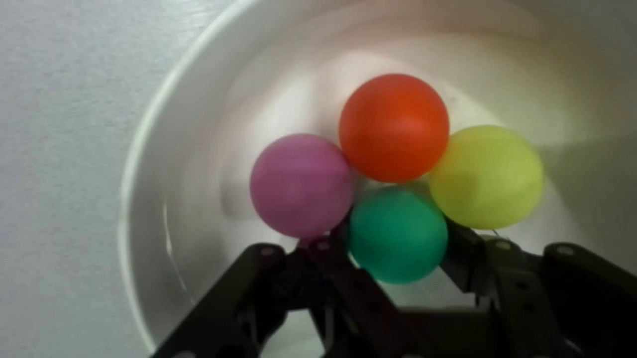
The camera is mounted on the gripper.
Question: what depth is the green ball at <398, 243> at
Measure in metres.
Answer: From where the picture was taken, the green ball at <398, 243> is about 0.136 meters away.

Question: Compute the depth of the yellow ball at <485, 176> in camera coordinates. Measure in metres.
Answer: The distance from the camera to the yellow ball at <485, 176> is 0.126 meters.

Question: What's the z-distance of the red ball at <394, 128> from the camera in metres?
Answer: The z-distance from the camera to the red ball at <394, 128> is 0.123 meters.

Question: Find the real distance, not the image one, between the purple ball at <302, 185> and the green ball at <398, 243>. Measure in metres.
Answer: The direct distance between the purple ball at <302, 185> and the green ball at <398, 243> works out to 0.042 meters.

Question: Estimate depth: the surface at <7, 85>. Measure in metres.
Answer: By my estimate, the surface at <7, 85> is 0.164 meters from the camera.

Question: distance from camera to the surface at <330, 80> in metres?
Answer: The camera's distance to the surface at <330, 80> comes out to 0.150 meters.

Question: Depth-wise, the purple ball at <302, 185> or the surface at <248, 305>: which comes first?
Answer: Between the purple ball at <302, 185> and the surface at <248, 305>, the one more in the foreground is the surface at <248, 305>.

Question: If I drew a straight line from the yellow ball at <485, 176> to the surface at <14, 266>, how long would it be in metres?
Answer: The 3D distance between the yellow ball at <485, 176> and the surface at <14, 266> comes to 0.233 meters.

